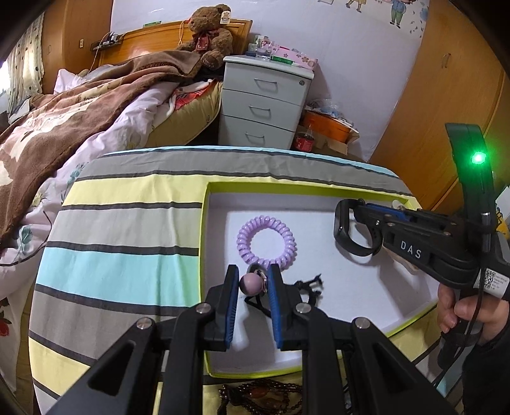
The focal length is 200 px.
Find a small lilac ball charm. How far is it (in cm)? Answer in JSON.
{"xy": [252, 282], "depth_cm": 12.1}
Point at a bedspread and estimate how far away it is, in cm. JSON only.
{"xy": [121, 254], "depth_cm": 14.3}
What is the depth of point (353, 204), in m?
0.187
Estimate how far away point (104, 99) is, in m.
0.491
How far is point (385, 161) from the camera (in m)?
0.987
